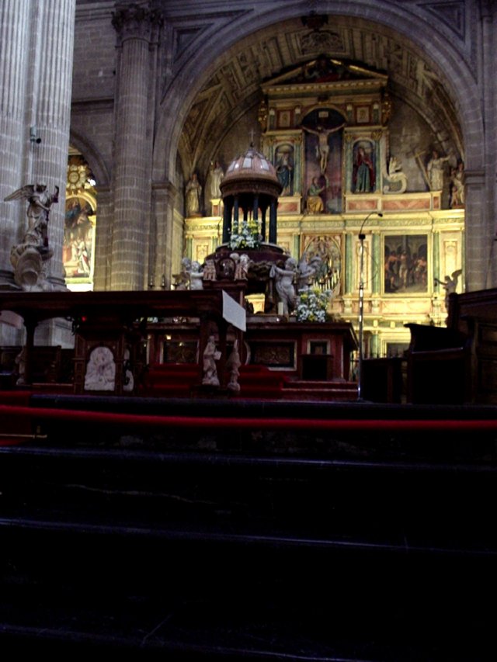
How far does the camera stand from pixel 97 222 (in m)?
17.8

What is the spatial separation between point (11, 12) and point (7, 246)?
3.52m

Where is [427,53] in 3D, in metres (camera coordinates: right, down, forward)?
(4.43, -6.86, 17.08)

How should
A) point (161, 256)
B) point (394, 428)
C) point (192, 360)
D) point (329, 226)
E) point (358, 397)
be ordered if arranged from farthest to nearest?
point (329, 226) → point (161, 256) → point (192, 360) → point (358, 397) → point (394, 428)

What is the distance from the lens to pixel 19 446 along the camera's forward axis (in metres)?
2.96

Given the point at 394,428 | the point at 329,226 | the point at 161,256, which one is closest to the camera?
the point at 394,428

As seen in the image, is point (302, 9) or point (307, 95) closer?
point (302, 9)

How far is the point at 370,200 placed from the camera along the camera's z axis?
2111cm

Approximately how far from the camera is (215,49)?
18.1 metres

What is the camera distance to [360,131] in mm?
21609

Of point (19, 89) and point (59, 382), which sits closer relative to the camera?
point (59, 382)

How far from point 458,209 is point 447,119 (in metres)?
2.62

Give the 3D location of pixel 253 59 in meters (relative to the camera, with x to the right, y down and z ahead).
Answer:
(0.15, -7.99, 20.28)

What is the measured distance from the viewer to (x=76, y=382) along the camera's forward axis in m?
6.22

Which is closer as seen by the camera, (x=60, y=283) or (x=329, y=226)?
(x=60, y=283)

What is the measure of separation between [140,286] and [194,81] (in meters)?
5.71

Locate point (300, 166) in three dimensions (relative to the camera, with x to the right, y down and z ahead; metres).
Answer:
(1.66, -5.21, 21.81)

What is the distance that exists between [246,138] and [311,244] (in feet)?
13.9

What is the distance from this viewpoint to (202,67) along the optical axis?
18078 mm

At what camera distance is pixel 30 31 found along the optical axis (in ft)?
35.1

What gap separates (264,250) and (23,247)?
13.3 feet

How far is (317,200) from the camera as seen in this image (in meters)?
21.5

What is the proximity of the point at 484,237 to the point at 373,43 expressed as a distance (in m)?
7.43
